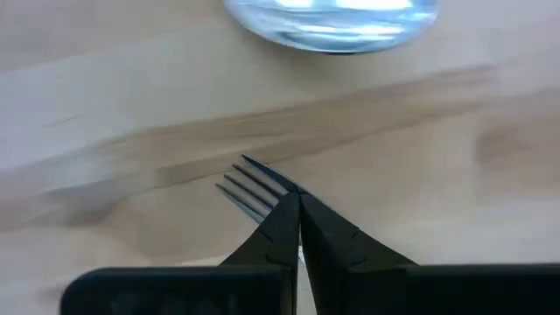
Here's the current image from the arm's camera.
Prompt: Say how much deeper the spot at pixel (40,129) sits than the spot at pixel (268,278). Give it in millimetres. Format: JSON
Response: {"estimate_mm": 83}

Prompt: Say how much deeper the spot at pixel (62,246) sits than the spot at pixel (30,178). Give it in millimetres. Format: JSON
Response: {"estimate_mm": 20}

Prompt: Say how much deeper the spot at pixel (14,72) sits than the spot at pixel (345,271). Give it in millimetres. Format: JSON
Response: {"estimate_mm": 51}

Prompt: I'd like to know the distance between the spot at pixel (268,278) and the spot at pixel (30,178). Give it in millimetres. Format: JSON
Response: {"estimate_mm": 141}

